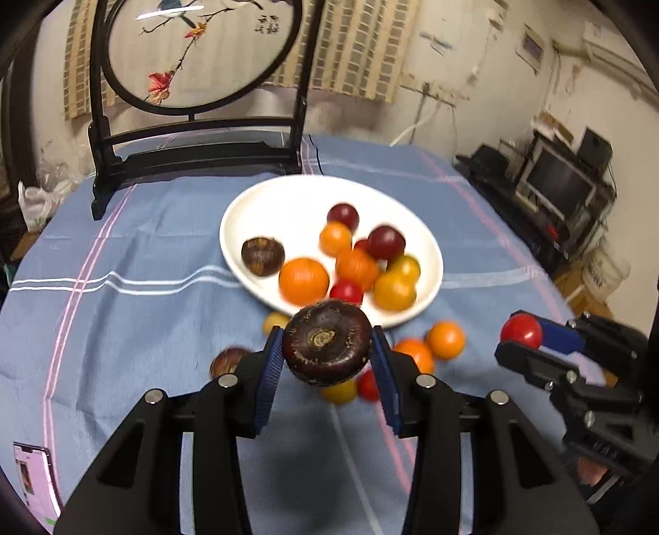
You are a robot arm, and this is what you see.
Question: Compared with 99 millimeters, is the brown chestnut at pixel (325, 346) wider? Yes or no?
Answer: no

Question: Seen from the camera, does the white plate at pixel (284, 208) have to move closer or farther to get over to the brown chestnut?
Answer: closer

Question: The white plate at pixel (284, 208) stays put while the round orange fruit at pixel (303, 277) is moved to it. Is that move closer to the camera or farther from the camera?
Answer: farther

